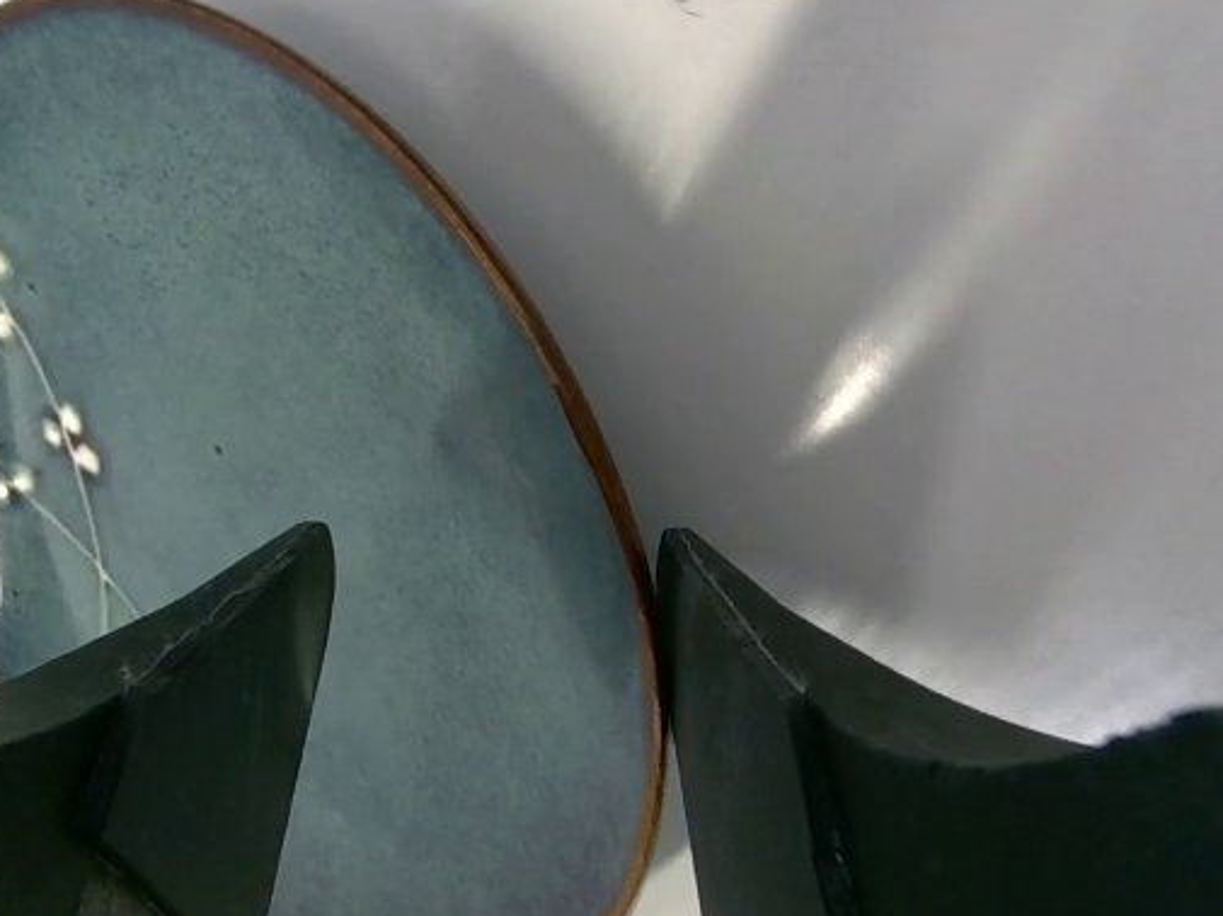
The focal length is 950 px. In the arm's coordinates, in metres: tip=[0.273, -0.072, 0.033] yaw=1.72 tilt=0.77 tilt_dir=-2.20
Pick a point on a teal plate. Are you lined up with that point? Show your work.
Teal plate: pixel (192, 318)
Where the gripper would land if lowered straight down: (529, 524)
Offset right in the image ≈ -0.078 m
Offset up in the image ≈ 0.025 m
Image right, in the arm's axes = (cos(yaw), sin(yaw)) = (cos(1.72), sin(1.72)) = (-0.149, 0.989)
Image up, in the arm's axes = (-sin(yaw), cos(yaw)) = (-0.989, -0.149)
Move = offset right · image right + offset up · image up = -0.078 · (-0.149, 0.989) + 0.025 · (-0.989, -0.149) = (-0.013, -0.081) m
Goal = tip + move = (0.273, -0.072) + (-0.013, -0.081) = (0.260, -0.153) m
Distance to move = √((-0.013)² + (-0.081)²) = 0.082 m
Lined up (within 0.02 m)? 0.082 ≥ 0.02, so no
